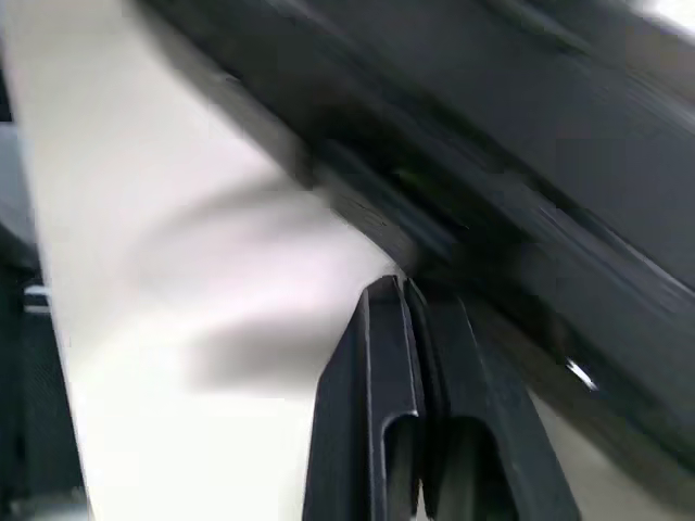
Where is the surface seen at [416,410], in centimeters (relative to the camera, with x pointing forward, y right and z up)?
(5.9, 1.0, -2.1)

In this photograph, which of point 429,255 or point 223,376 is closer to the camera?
point 429,255

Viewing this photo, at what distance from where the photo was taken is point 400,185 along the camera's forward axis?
0.258 ft

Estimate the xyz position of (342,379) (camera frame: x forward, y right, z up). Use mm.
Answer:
(63, 0, -18)

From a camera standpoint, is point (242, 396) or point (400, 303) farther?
point (242, 396)

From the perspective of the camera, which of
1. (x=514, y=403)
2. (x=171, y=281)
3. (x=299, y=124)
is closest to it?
(x=514, y=403)

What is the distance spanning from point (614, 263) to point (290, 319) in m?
0.073

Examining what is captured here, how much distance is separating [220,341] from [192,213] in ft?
0.125

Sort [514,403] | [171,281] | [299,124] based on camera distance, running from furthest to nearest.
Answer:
1. [171,281]
2. [299,124]
3. [514,403]

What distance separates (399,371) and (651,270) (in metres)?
0.044

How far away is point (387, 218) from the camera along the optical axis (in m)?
0.079

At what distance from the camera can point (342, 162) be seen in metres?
0.081

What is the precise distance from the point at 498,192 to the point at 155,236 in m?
0.095

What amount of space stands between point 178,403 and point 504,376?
0.081 m

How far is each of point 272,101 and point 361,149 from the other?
2.2cm

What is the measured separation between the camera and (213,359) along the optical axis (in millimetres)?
110

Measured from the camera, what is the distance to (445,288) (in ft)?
0.241

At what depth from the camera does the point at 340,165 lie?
0.267 ft

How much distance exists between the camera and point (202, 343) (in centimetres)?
11.2

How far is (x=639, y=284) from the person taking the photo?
67 millimetres

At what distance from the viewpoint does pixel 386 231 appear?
0.083 m

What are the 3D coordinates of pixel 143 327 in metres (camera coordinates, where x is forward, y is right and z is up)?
(0.115, -0.053, -0.018)

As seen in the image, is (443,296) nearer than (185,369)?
Yes
